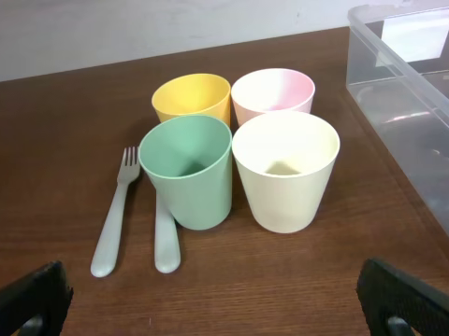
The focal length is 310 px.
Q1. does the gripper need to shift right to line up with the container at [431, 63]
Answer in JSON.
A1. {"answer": true}

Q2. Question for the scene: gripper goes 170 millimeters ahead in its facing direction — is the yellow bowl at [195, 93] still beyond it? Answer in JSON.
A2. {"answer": true}

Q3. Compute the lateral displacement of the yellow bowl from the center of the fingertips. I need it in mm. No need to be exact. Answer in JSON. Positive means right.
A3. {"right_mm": -23}

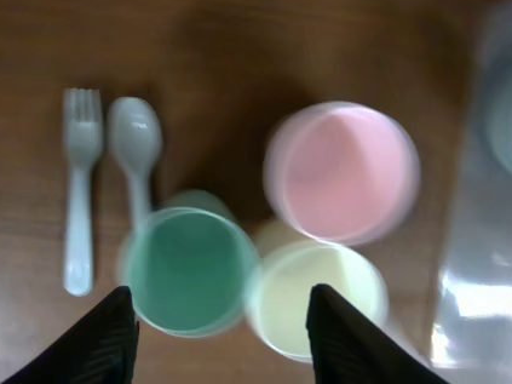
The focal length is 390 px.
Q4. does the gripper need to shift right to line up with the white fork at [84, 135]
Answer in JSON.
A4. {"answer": false}

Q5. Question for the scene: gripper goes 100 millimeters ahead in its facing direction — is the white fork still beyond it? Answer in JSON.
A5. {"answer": true}

